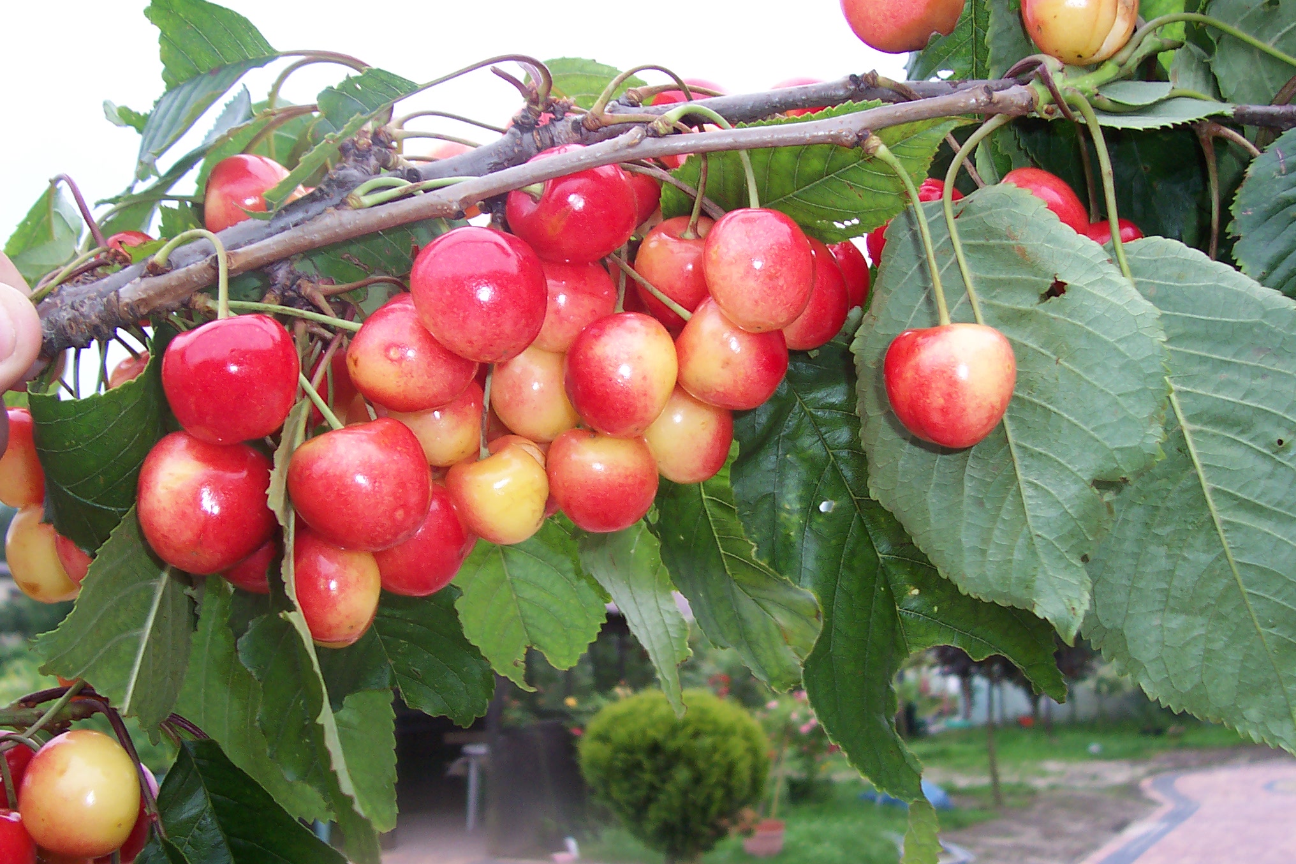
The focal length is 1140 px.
Estimate the cherry at (204, 502)'s real width, not how big it looks in the image.
Answer:
Around 25 millimetres.
At what distance from the camera does the red cherry at (360, 484) appear?
Answer:
Around 187 millimetres.
What's the grasp width for the red cherry at (360, 484)?
Answer:
Around 23 millimetres.
Estimate the physical length of the cherry stem at (921, 218) from the picture.
Answer:
Around 34 millimetres.
